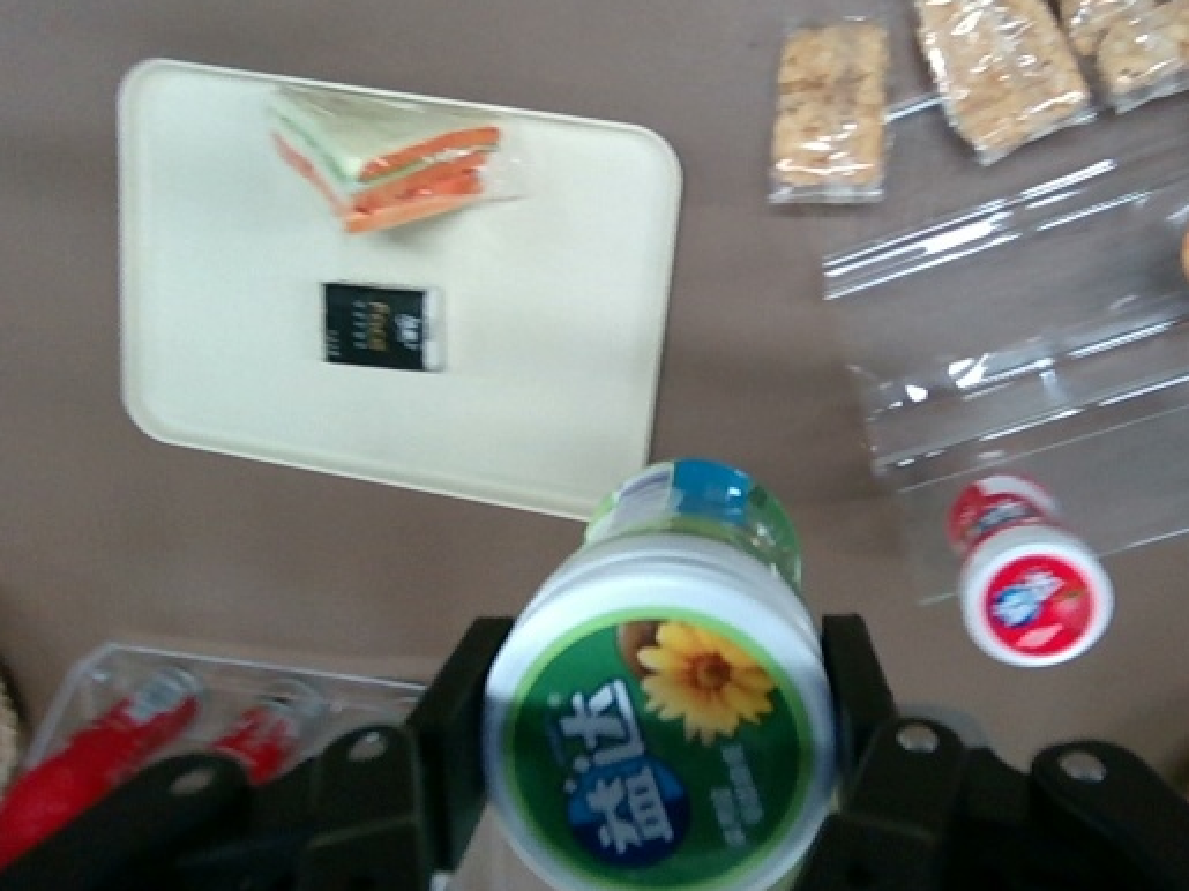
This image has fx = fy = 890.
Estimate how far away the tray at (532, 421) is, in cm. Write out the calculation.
Real span ≈ 38.5 cm
Edge pixels: (121, 254), (663, 330)
Apparent span = √((663 - 121)² + (330 - 254)²) = 547 px
Distance = focal length × real span / apparent span = 890 × 38.5 / 547 = 62.6 cm
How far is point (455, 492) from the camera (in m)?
0.622
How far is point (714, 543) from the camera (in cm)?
14.4
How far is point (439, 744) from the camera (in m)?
0.110
